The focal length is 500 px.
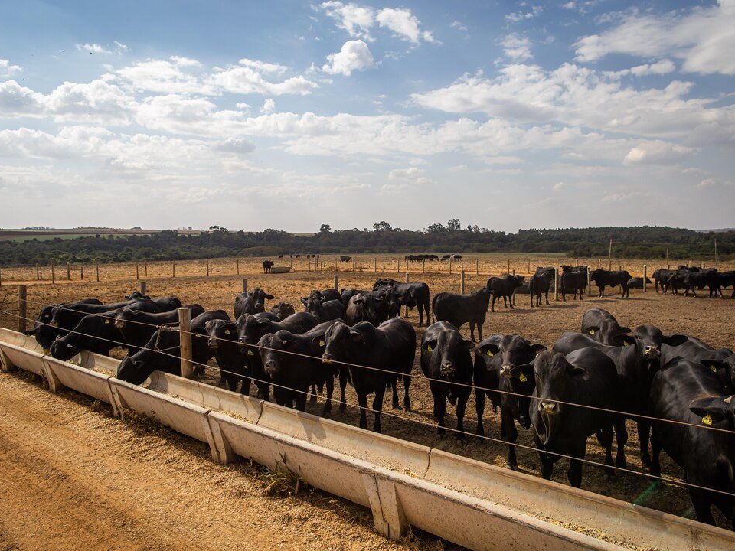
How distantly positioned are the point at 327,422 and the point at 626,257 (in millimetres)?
68748

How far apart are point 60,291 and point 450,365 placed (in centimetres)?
2622

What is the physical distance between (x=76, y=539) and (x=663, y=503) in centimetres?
584

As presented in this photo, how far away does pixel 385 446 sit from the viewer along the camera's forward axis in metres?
5.18

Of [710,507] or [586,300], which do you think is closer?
[710,507]

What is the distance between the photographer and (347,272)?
4131 cm

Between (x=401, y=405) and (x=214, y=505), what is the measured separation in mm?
4294

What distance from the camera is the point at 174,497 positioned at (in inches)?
209

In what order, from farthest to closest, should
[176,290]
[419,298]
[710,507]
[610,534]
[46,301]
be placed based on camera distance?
[176,290]
[46,301]
[419,298]
[710,507]
[610,534]

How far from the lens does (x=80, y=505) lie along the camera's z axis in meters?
5.19

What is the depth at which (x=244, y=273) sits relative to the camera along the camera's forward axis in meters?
43.5

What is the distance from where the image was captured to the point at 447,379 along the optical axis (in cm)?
726

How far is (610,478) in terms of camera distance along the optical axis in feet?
19.2

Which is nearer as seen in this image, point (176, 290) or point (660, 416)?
point (660, 416)

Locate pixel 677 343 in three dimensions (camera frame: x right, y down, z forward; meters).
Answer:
(4.41, 0.97, 6.91)

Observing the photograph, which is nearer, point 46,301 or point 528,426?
point 528,426

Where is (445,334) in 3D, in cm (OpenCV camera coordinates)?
(115, 86, 726)

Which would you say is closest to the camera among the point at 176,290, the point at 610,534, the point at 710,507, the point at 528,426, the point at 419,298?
the point at 610,534

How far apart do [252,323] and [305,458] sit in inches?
144

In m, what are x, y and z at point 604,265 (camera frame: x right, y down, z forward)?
(24.37, -1.05, 50.27)

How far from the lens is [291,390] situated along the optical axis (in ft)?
24.3

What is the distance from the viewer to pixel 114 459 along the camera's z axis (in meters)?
6.20

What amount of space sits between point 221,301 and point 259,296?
8.97 metres
